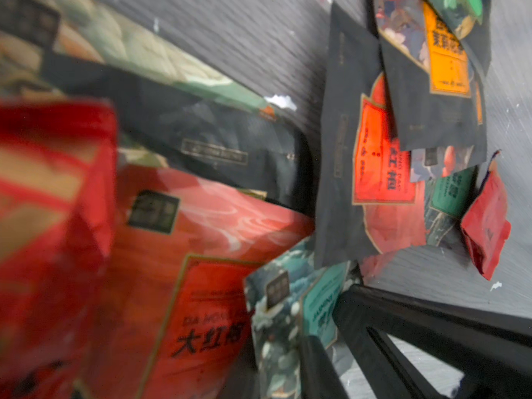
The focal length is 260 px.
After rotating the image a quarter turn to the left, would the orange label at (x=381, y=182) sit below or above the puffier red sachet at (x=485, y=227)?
Below.
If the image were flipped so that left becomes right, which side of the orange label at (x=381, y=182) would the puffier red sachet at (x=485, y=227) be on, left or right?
Left.
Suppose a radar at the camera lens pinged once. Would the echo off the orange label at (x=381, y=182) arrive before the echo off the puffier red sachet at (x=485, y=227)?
Yes.
